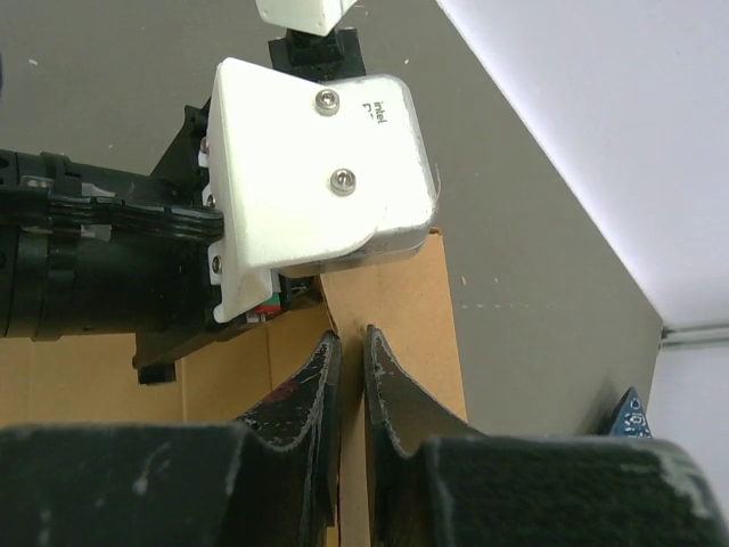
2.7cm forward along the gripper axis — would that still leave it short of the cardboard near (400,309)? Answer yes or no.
no
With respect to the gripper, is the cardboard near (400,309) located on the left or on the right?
right
